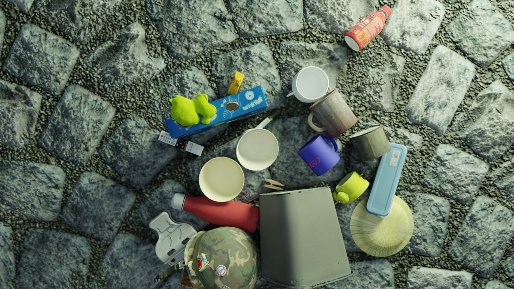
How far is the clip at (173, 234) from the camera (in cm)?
99.7
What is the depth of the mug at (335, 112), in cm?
99.0
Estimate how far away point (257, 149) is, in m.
0.961
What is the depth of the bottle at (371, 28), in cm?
100.7
